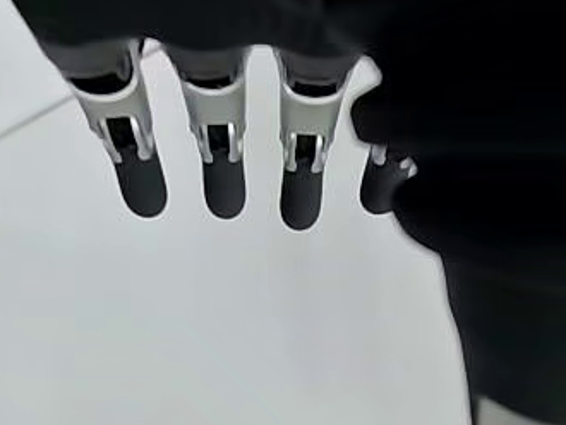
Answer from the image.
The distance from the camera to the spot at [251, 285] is 37.0 centimetres.
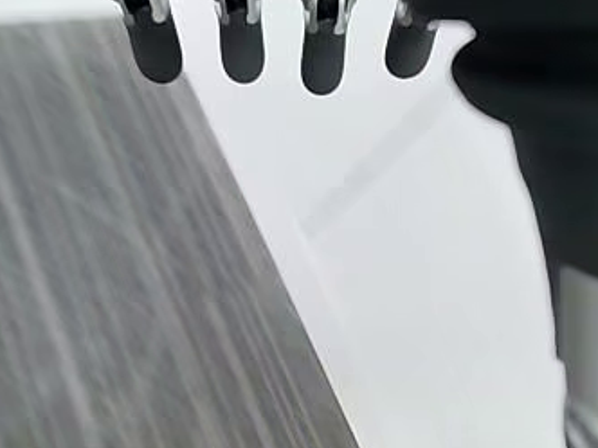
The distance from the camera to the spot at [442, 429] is 54.3 centimetres.
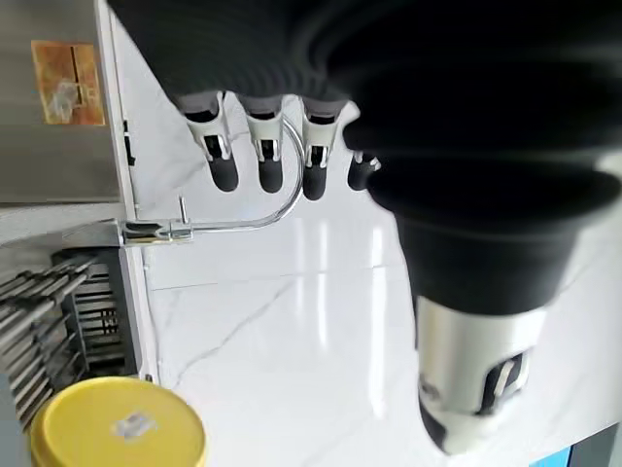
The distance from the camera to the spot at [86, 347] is 44.1 centimetres.
